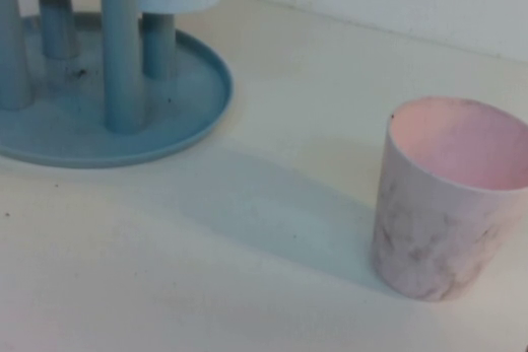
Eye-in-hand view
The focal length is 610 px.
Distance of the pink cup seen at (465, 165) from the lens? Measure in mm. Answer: 352
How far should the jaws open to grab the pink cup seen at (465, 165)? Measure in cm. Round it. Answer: 7
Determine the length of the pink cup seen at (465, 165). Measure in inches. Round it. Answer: 4
